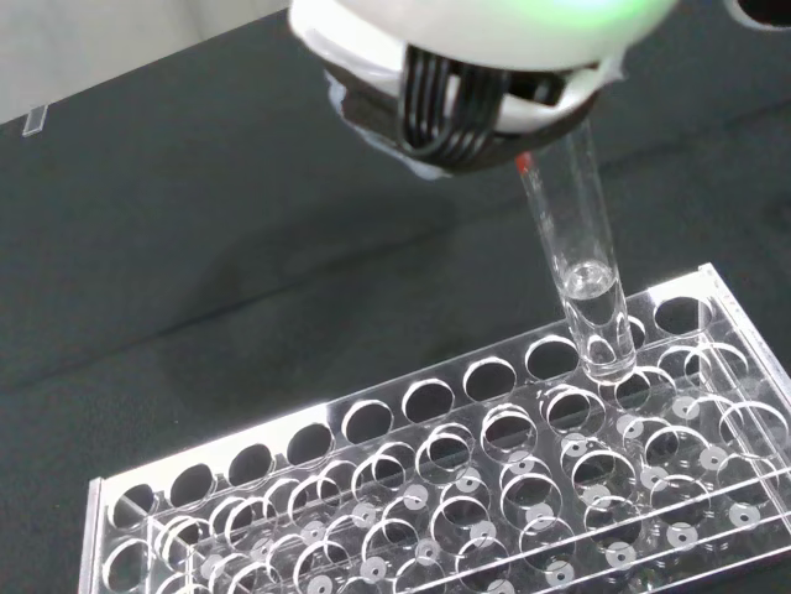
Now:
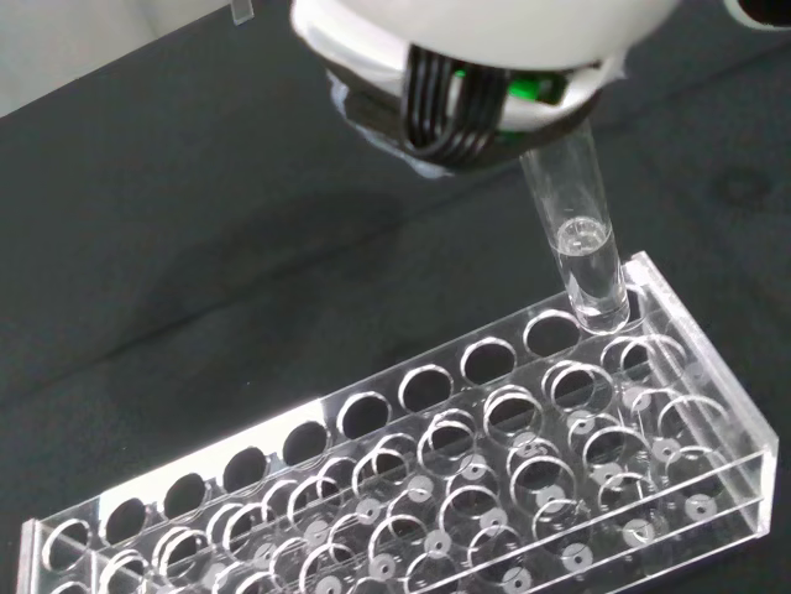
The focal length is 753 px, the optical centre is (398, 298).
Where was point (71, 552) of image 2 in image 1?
[133, 512]
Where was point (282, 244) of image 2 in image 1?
[337, 237]
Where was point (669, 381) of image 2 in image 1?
[721, 392]
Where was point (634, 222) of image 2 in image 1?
[688, 239]
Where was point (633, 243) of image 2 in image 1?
[686, 259]
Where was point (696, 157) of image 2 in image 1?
[752, 181]
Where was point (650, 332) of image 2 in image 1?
[712, 341]
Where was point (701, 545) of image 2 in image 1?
[743, 551]
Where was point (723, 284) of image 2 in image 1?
[774, 304]
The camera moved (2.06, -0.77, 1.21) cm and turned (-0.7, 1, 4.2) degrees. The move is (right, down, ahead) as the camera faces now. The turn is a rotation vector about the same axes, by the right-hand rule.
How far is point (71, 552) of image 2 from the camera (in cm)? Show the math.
Match in image 1: (133, 512)
Lens distortion: small
Corrected for the turn = (133, 512) rotated by (0.7, -1, -4.2) degrees = (135, 523)
Disparity in x = 135 - 71 = 64 px
Pixels from centre = 135 - 398 = -263 px
Depth = (focal length · move right - pixels from centre · move ahead) / disparity = (753 · 2.06 - (-263) · 1.21) / 64 = (1551.18 - (-318.23)) / 64 = 1869.41 / 64 = 29.2 cm
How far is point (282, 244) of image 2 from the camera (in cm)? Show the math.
Match in image 1: (337, 237)
Lens distortion: small
Corrected for the turn = (337, 237) rotated by (0.7, -1, -4.2) degrees = (319, 233)
Disparity in x = 319 - 282 = 37 px
Pixels from centre = 319 - 398 = -79 px
Depth = (focal length · move right - pixels from centre · move ahead) / disparity = (753 · 2.06 - (-79) · 1.21) / 37 = (1551.18 - (-95.59)) / 37 = 1646.77 / 37 = 44.5 cm
